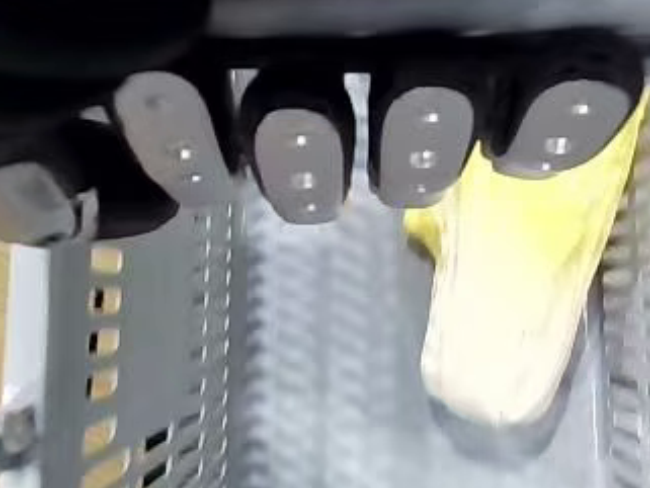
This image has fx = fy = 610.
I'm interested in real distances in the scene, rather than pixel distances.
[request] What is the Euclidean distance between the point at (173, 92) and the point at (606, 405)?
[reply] I'd say 300mm.
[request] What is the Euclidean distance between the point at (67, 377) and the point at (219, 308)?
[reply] I'd say 137mm.
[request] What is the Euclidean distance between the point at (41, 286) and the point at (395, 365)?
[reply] I'd say 207mm.
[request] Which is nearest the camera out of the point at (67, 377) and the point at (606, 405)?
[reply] The point at (67, 377), by the look of it.
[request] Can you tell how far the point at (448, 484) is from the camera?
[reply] Roughly 320mm.
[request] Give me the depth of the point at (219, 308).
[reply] Approximately 312mm.
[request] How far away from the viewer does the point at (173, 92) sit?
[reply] The camera is 77mm from the point at (173, 92).
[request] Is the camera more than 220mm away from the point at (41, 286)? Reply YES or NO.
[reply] NO
